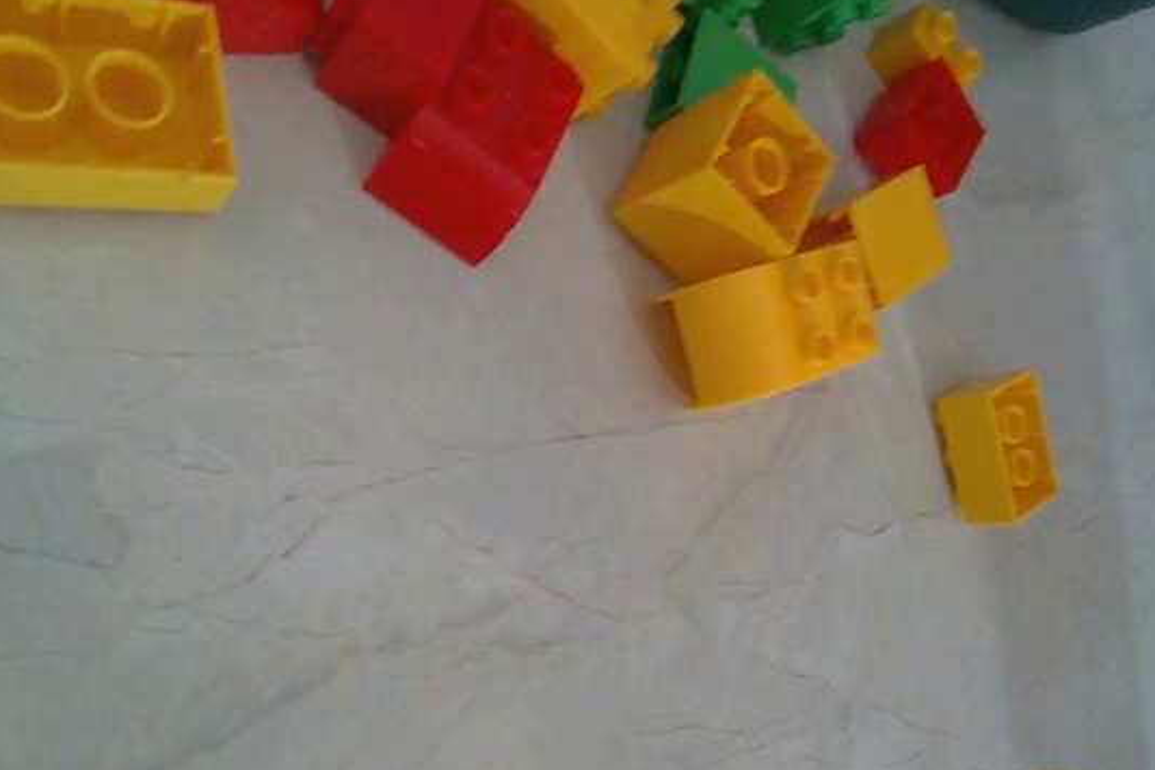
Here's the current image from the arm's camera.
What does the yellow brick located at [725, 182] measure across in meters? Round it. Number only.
0.05
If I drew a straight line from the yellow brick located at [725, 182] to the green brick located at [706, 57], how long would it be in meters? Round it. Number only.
0.06
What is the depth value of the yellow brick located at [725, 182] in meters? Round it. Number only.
0.19
